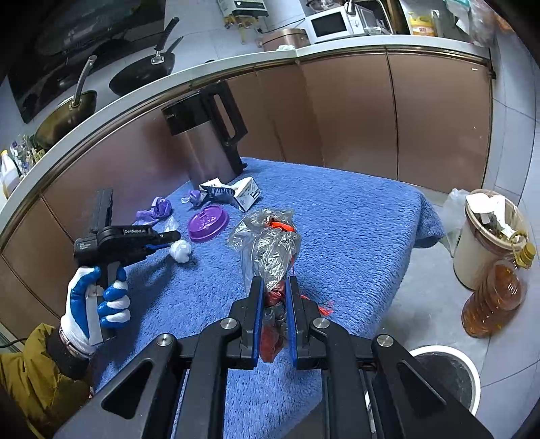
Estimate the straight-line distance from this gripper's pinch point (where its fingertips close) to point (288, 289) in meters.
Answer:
0.022

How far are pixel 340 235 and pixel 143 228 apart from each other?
0.871ft

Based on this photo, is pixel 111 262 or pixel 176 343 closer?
pixel 176 343

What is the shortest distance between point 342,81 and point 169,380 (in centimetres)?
105.4

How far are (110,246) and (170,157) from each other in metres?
0.436

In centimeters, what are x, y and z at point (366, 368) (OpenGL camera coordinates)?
(3.5, -5.2, -6.0)

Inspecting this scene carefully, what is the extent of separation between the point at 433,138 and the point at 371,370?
951 mm

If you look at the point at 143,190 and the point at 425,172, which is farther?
the point at 425,172

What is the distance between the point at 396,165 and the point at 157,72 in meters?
1.136

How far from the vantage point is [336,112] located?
874mm

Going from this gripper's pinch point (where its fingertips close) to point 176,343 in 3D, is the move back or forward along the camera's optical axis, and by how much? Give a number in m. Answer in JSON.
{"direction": "back", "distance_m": 0.065}

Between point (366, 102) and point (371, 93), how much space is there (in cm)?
5.5

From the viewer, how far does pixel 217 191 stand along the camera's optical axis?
0.399 meters

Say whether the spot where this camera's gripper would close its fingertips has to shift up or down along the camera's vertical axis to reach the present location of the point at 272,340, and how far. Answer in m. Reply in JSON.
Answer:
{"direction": "down", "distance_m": 0.031}

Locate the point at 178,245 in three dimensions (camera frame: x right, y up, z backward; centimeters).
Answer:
(-15.0, -2.4, -30.0)

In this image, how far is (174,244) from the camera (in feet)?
0.995

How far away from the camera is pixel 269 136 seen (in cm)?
82.2

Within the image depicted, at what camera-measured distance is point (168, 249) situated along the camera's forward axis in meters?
0.352

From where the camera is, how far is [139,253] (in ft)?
0.887

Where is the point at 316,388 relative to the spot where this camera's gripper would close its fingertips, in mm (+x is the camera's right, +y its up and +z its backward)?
(35, -98, -7)

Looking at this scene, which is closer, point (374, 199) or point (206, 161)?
point (374, 199)

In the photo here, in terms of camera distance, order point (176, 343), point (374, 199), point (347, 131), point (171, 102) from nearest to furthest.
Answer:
1. point (176, 343)
2. point (374, 199)
3. point (171, 102)
4. point (347, 131)

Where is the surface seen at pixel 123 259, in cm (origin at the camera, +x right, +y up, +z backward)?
(-21.0, -4.1, -23.5)

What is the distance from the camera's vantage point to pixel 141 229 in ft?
0.803

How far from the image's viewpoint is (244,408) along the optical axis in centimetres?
13.1

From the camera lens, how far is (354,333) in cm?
16.4

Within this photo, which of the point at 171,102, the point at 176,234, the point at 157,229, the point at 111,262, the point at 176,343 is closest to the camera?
the point at 176,343
